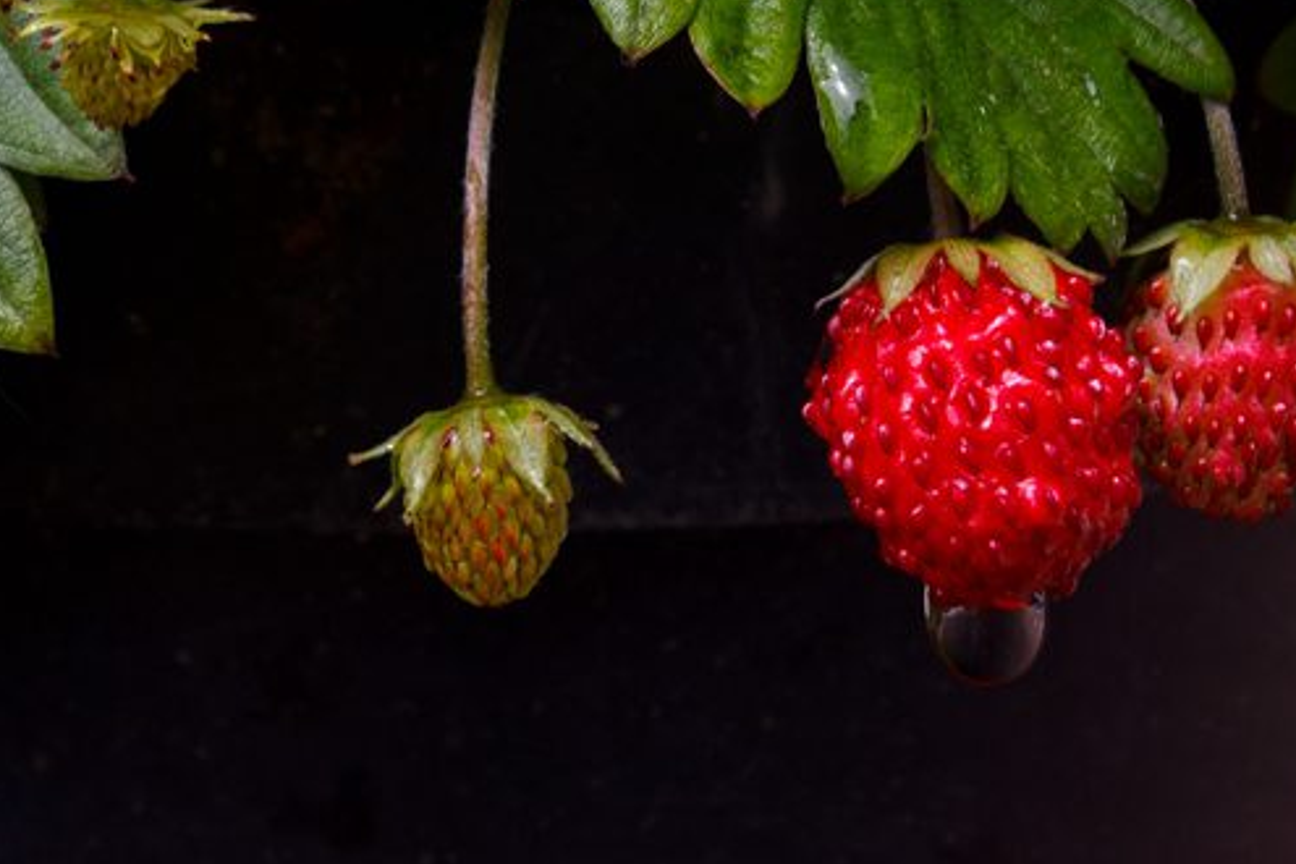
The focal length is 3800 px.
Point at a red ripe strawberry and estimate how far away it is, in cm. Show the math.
Position in the image: (980, 420)
Edge pixels: (917, 247), (1040, 595)
Size in the image = sqrt((1040 - 917)^2 + (595 - 247)^2) = 369 px
True size ≈ 1.6 cm
Distance = focal length * true size / size in the image = 3800 * 1.6 / 369 = 16.5 cm
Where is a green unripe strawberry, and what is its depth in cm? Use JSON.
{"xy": [488, 490], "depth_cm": 16.4}
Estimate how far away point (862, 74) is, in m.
0.165
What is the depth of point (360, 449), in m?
0.187
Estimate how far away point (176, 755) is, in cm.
20.1
